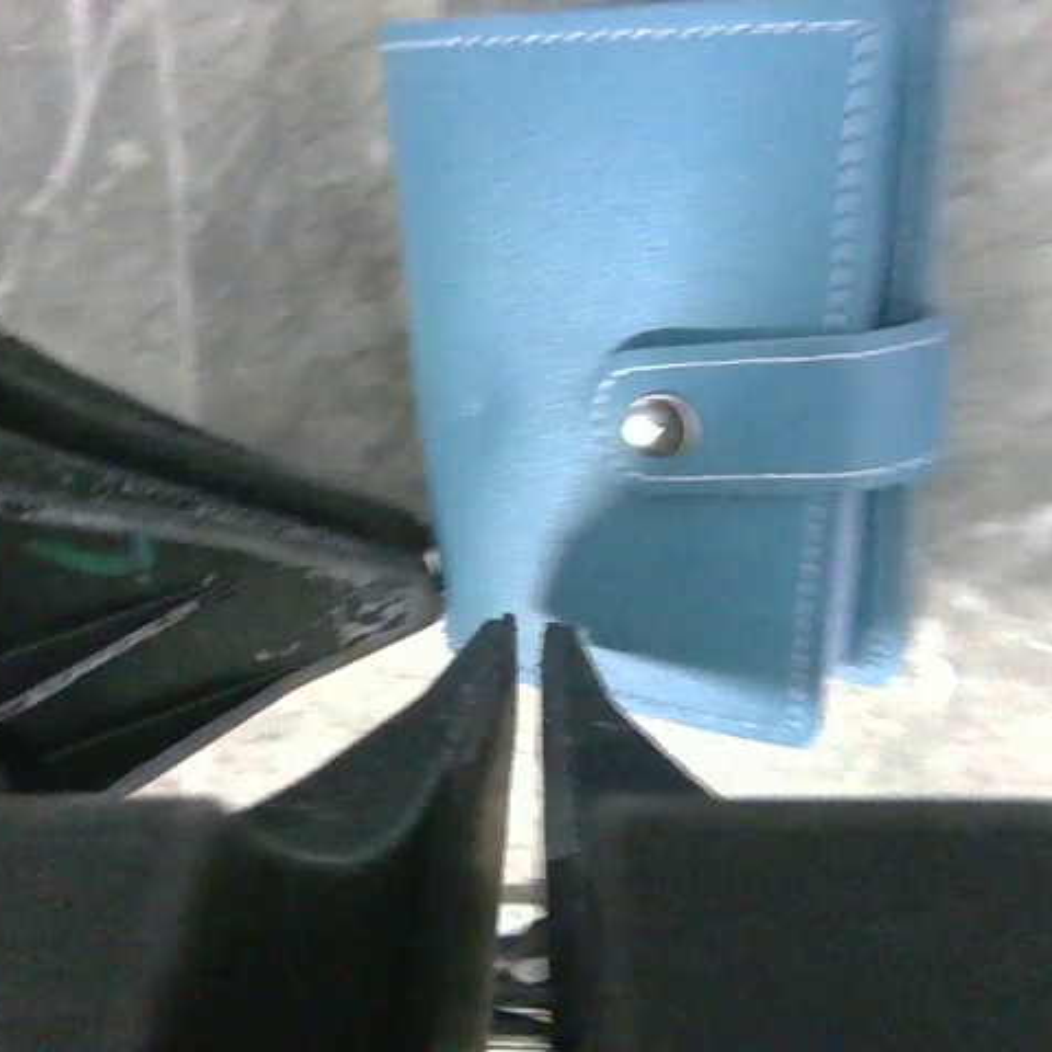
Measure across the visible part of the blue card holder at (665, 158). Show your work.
Physical span: about 7.9 cm
Edge pixels: (415, 373), (945, 370)
Span in the image = sqrt((945 - 415)^2 + (373 - 370)^2) = 530 px
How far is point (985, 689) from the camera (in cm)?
15.4
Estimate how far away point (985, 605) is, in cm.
14.9
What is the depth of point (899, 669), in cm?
15.8
